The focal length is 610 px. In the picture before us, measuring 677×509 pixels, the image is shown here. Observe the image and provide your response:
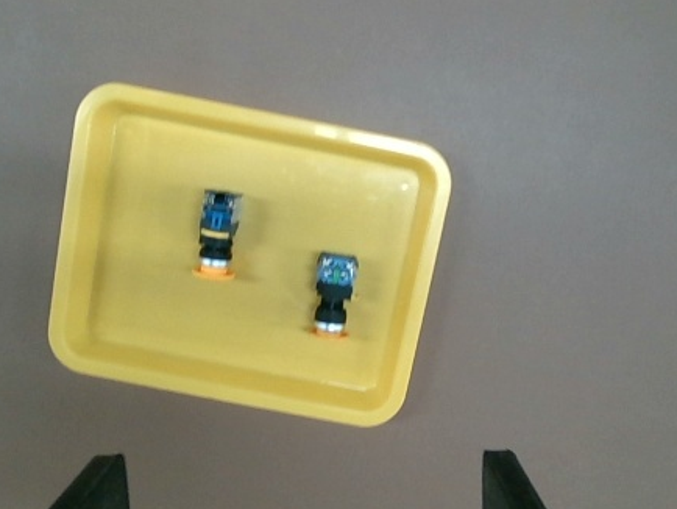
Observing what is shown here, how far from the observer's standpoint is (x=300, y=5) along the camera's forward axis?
0.53m

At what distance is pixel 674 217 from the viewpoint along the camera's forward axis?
1.806 feet

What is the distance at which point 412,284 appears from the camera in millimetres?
548

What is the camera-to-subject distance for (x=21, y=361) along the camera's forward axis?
0.59 metres

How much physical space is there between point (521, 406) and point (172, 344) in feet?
1.12

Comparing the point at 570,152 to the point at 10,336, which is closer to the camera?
the point at 570,152

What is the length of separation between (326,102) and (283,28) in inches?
2.95

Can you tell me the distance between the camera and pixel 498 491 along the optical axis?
132 millimetres

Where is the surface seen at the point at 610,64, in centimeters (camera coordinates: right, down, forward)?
(24.3, -17.0, 53.1)

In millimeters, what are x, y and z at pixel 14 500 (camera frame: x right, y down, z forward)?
(-325, 247, 610)

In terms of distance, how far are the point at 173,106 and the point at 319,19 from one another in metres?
0.15

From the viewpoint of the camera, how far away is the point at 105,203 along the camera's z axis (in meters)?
0.56

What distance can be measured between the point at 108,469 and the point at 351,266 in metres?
0.41

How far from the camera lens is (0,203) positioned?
564 mm

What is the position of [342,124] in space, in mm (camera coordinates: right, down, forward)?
(4, -118, 545)

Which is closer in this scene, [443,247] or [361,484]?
[443,247]

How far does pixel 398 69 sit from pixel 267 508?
44.1 centimetres

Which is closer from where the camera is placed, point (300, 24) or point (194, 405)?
point (300, 24)

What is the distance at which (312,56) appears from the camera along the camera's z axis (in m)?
0.54

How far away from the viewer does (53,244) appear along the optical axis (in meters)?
0.57

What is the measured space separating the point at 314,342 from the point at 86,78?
12.60 inches
